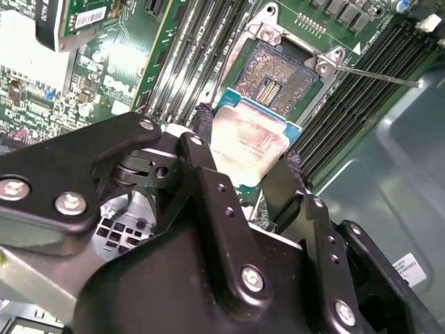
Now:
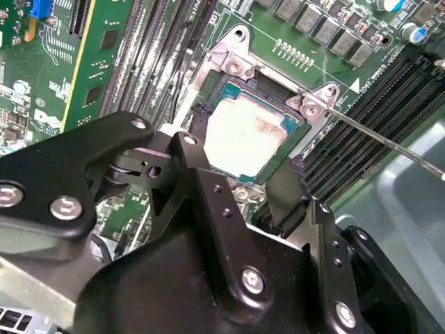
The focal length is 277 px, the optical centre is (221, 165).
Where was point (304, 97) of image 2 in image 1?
[318, 57]
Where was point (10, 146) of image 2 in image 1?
[81, 108]
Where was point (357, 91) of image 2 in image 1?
[359, 53]
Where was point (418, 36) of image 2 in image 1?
[402, 6]
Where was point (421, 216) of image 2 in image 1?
[410, 145]
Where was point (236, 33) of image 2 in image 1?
[268, 8]
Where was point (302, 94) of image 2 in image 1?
[317, 56]
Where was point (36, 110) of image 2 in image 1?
[106, 76]
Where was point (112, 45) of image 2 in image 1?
[178, 18]
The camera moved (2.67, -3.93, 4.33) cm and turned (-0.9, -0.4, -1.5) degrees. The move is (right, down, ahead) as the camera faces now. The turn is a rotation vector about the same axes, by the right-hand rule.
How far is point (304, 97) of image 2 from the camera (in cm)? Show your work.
Match in image 1: (318, 57)
Lens distortion: small
Without the rotation = (318, 57) rotated by (0.9, 0.4, 1.5) degrees = (324, 54)
Shift in y = 54 - 97 = -43 px
Pixels from centre = 54 - 165 = -111 px
Depth = (focal length · move down - pixels from centre · move ahead) / shift = (277 · (-3.93) - (-111) · 4.33) / (-43) = (-1088.61 - (-480.63)) / (-43) = -607.98 / (-43) = 14.1 cm
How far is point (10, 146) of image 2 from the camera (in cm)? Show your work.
Match in image 1: (81, 108)
Lens distortion: small
Without the rotation = (81, 108) rotated by (0.9, 0.4, 1.5) degrees = (85, 100)
Shift in x = 85 - 10 = 75 px
Pixels from centre = 85 - 221 = -136 px
Depth = (focal length · move right - pixels from centre · move ahead) / shift = (277 · 2.67 - (-136) · 4.33) / 75 = (739.59 - (-588.88)) / 75 = 1328.47 / 75 = 17.7 cm
